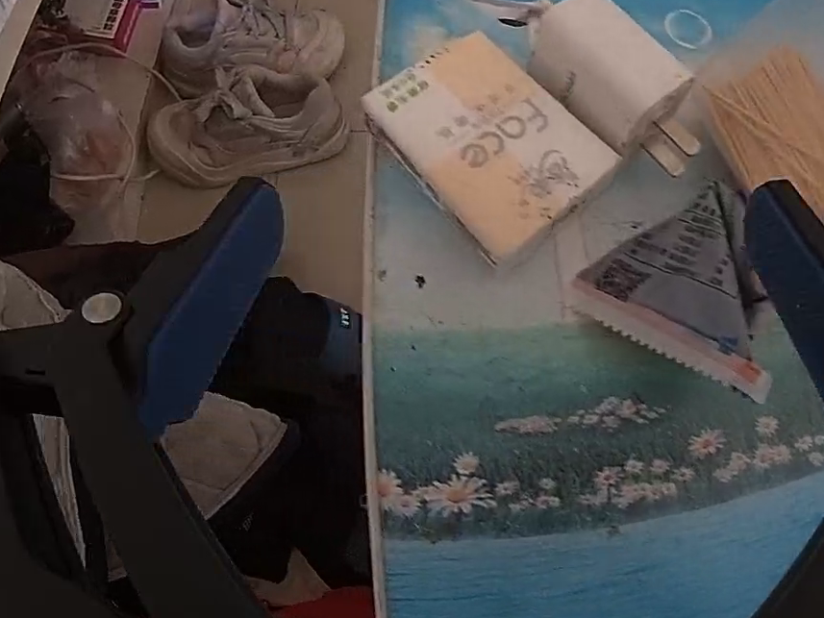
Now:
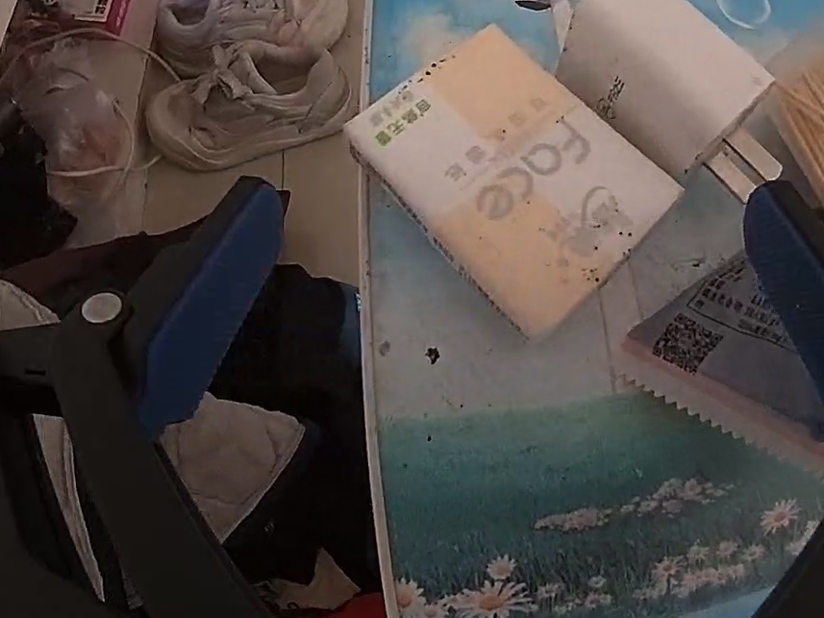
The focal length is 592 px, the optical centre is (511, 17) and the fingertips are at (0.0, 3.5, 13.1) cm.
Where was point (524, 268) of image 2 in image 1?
[494, 204]
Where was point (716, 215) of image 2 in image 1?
[653, 188]
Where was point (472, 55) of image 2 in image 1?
[461, 50]
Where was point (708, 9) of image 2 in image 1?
[655, 31]
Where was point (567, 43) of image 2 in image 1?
[535, 48]
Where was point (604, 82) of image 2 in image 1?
[561, 75]
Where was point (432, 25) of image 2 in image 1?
[431, 34]
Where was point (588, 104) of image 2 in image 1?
[549, 91]
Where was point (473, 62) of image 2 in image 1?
[462, 55]
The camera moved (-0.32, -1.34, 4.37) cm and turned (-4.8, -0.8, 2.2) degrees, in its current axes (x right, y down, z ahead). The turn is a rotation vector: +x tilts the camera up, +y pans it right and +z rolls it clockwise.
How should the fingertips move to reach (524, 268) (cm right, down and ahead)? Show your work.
Same point in image 1: (494, 204)
Lens distortion: small
With the camera's turn undone = (494, 204) rotated by (4.8, 0.8, -2.2) degrees = (509, 151)
Shift in y = 151 - 268 = -117 px
Pixels from centre = 151 - 17 = 134 px
Depth = (focal length · move down - pixels from centre · move ahead) / shift = (592 · (-1.34) - 134 · 4.37) / (-117) = (-793.28 - 585.58) / (-117) = -1378.86 / (-117) = 11.8 cm
Right of the camera ≈ 0.3 cm
Down from the camera ≈ 5.3 cm
From the fingertips = (right, down, depth) - fingertips = (0.3, 5.3, 11.8) - (0.0, 3.5, 13.1) = (0.3, 1.8, -1.3) cm
Between the fingers? maybe
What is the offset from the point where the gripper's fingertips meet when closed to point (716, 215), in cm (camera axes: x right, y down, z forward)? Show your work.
Same point in image 1: (653, 188)
Lens distortion: too large to triangulate
Depth ≈ 14.3 cm
Right of the camera ≈ 5.4 cm
Down from the camera ≈ 5.2 cm
From the fingertips = (right, down, depth) - fingertips = (5.4, 5.2, 14.3) - (0.0, 3.5, 13.1) = (5.4, 1.7, 1.2) cm
Between the fingers? no
